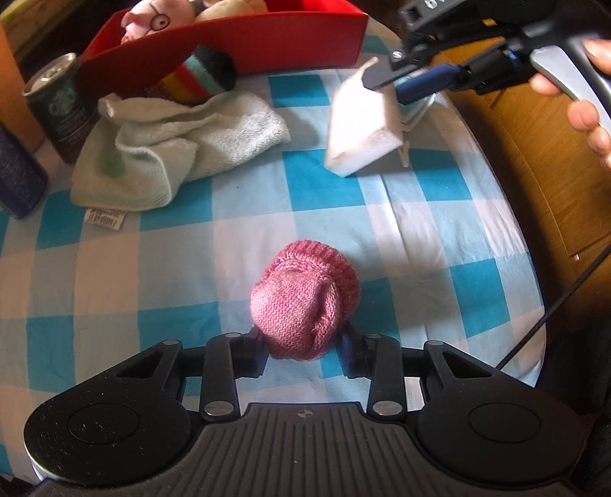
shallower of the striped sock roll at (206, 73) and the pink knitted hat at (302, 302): pink knitted hat
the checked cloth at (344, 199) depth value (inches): 8
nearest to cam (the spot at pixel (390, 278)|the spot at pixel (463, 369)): spot at pixel (463, 369)
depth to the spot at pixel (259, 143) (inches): 7
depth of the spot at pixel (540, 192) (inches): 18
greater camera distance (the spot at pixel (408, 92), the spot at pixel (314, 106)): spot at pixel (314, 106)
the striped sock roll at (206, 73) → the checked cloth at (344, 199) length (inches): 6
